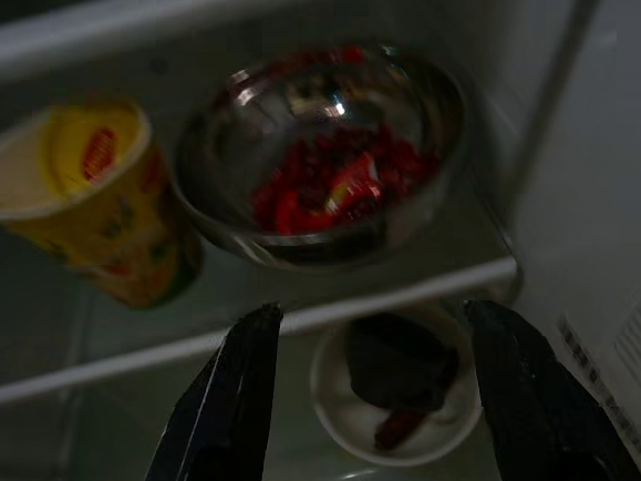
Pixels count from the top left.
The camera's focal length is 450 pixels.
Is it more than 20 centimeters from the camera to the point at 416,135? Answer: yes
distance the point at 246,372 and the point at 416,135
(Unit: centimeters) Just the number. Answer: 23.1
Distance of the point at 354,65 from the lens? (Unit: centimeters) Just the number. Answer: 29.9
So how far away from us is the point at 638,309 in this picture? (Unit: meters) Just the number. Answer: 0.150
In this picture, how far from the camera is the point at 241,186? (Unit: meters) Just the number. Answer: 0.301
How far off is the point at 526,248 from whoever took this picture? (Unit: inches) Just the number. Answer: 9.5
